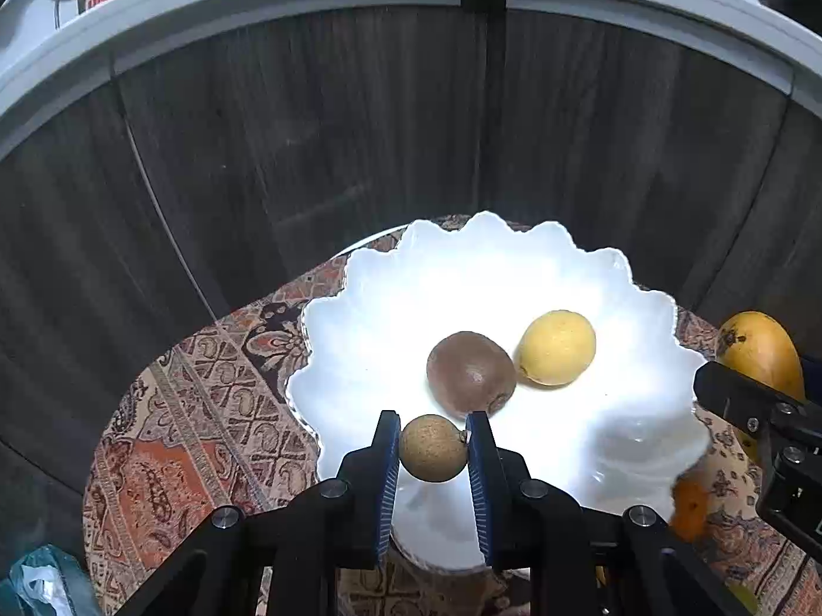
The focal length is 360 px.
<question>Would a gripper starting at the right edge of the image have less or more risk of hitting the patterned cloth seen at (204, 433) than one at the left edge?</question>
<answer>Less.</answer>
<question>Of left or right, which half of the picture contains the part of the white bowl seen at (610, 438)?</question>
<answer>Right.</answer>
<question>If the camera swivels sideways, in which direction, right or left, is the white bowl seen at (610, 438) lost before it is ever centred?</question>
<answer>Left.</answer>
